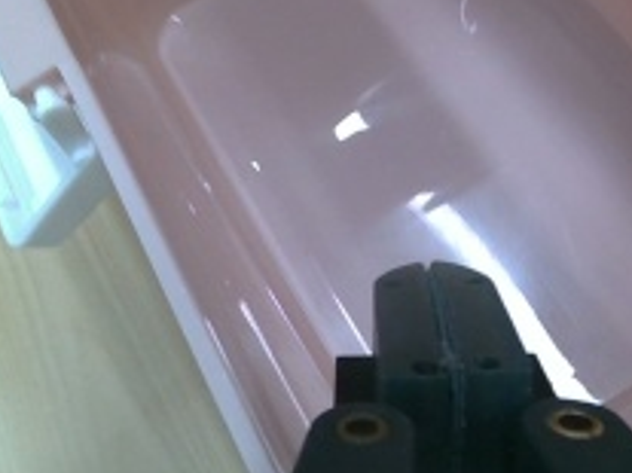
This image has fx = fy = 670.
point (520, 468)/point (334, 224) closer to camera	Point (520, 468)
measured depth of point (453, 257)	21cm
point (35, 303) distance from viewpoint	24cm
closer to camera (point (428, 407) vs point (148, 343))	Point (428, 407)
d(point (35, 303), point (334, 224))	11cm
